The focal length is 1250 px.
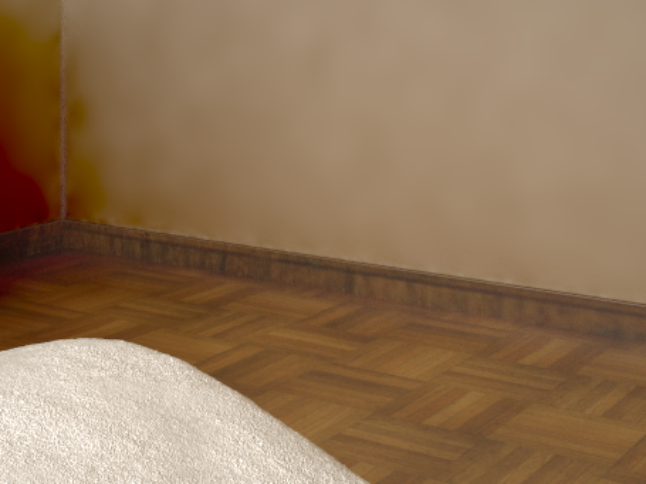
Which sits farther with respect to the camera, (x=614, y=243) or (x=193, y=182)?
(x=193, y=182)

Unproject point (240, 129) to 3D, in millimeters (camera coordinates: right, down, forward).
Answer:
(-259, -351, 3962)

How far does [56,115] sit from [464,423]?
2.12m

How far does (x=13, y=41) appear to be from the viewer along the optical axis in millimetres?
4079

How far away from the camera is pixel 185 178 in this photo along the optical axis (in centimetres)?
411

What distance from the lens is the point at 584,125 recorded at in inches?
134

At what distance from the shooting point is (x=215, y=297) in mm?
3772

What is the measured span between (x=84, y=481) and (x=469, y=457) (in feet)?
4.96

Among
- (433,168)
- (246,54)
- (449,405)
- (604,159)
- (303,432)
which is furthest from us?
(246,54)

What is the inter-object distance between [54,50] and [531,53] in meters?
1.71

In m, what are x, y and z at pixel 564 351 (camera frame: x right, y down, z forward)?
(0.60, 0.27, 3.32)

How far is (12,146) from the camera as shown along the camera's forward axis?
4142mm

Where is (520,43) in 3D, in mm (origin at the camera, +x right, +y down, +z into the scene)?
(540, -541, 3439)

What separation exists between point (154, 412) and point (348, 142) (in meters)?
2.51

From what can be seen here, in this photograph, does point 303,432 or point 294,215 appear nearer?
point 303,432

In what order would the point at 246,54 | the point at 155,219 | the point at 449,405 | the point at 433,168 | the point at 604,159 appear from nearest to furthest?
the point at 449,405, the point at 604,159, the point at 433,168, the point at 246,54, the point at 155,219

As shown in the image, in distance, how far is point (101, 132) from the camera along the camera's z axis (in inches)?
168

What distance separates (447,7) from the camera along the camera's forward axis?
3.53 m

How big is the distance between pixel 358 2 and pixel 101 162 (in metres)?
1.15

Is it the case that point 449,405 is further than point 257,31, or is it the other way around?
point 257,31

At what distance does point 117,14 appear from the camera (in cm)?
414

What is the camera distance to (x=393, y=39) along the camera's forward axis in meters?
3.63

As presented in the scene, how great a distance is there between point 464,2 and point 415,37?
0.61 feet
